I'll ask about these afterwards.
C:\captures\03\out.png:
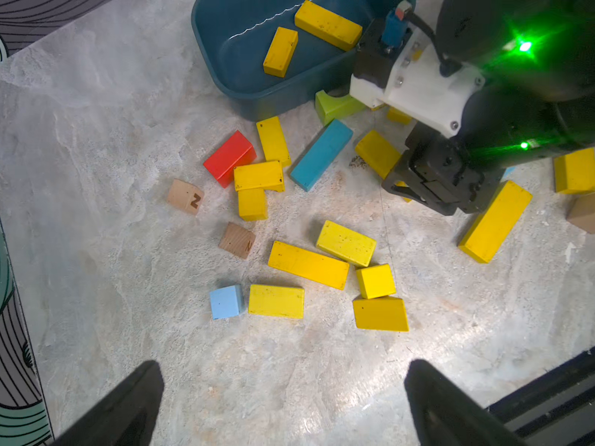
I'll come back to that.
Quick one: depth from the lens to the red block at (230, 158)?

About 29.4 centimetres

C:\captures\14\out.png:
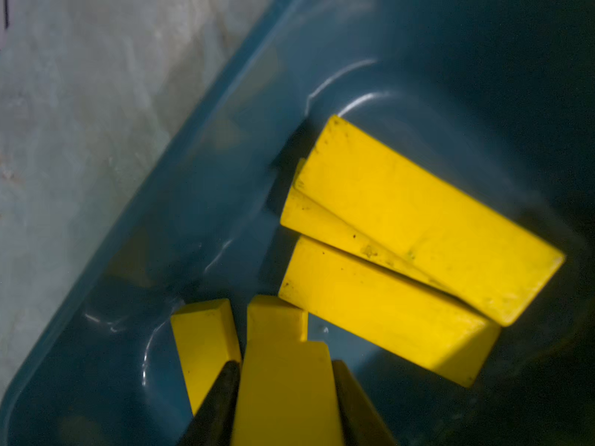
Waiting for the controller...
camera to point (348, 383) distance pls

About 7.9 centimetres

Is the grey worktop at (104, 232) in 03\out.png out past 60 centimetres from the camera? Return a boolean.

False

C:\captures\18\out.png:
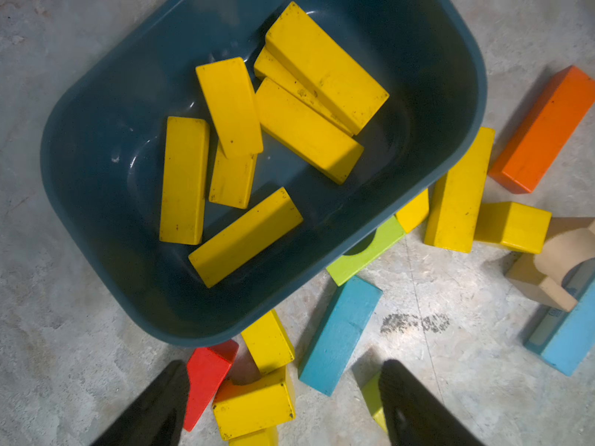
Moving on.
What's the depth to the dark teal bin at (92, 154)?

About 16.0 centimetres

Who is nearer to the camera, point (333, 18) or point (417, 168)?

Point (417, 168)

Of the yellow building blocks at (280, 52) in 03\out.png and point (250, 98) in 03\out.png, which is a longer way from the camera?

The yellow building blocks at (280, 52) in 03\out.png

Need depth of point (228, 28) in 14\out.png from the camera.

About 12.4 centimetres

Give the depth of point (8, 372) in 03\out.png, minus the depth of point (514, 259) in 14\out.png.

20.8 centimetres

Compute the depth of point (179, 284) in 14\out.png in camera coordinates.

About 12.9 centimetres

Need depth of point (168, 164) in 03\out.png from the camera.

About 32.6 centimetres

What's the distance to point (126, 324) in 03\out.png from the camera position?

About 29.0 centimetres

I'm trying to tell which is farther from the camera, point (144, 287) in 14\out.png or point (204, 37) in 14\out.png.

Point (204, 37) in 14\out.png

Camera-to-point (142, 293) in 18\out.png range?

About 15.6 centimetres

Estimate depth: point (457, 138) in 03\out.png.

About 20.2 centimetres

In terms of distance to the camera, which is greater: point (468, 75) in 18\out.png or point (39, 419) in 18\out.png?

Point (39, 419) in 18\out.png

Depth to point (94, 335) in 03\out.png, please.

About 28.8 centimetres

